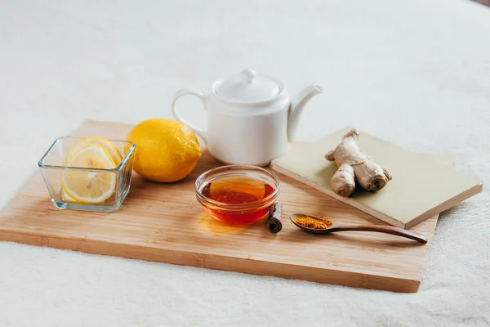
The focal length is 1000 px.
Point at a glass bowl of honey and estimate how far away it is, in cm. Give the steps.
Location: (237, 193)
Opposite edges: (196, 194), (278, 192)
Apparent size = √((278 - 196)² + (194 - 192)²) = 82 px
Physical size ≈ 8.3 cm
Depth = focal length × physical size / apparent size = 1000 × 8.3 / 82 = 101.2 cm
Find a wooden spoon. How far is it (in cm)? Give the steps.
Location: (358, 228)
Opposite edges: (289, 218), (425, 236)
Apparent size = √((425 - 289)² + (236 - 218)²) = 137 px
Physical size ≈ 13.0 cm
Depth = focal length × physical size / apparent size = 1000 × 13.0 / 137 = 94.9 cm
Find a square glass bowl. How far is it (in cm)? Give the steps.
Location: (59, 167)
Opposite edges: (41, 171), (130, 179)
Apparent size = √((130 - 41)² + (179 - 171)²) = 89 px
Physical size ≈ 9.0 cm
Depth = focal length × physical size / apparent size = 1000 × 9.0 / 89 = 101.1 cm
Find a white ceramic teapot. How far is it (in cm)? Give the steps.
Location: (248, 118)
Opposite edges: (178, 119), (322, 90)
Apparent size = √((322 - 178)² + (119 - 90)²) = 147 px
Physical size ≈ 15.8 cm
Depth = focal length × physical size / apparent size = 1000 × 15.8 / 147 = 107.5 cm
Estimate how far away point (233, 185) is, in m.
1.027
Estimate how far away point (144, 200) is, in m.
1.031
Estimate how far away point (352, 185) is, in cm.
101.0
